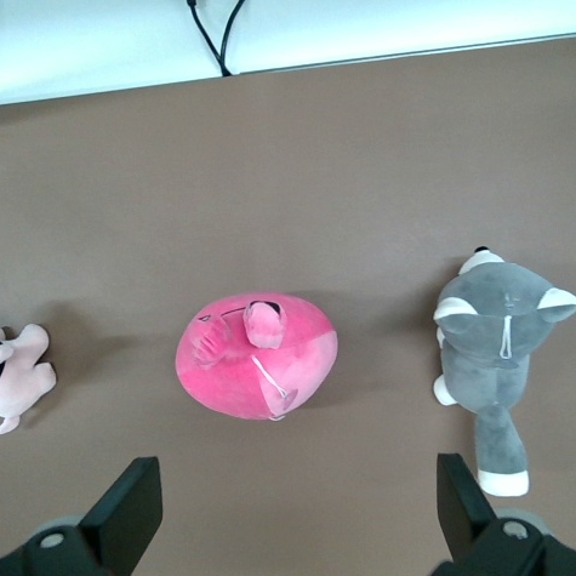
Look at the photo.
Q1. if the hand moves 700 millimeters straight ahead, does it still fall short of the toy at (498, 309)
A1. no

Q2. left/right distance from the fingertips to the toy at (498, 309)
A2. 179 millimeters to the right

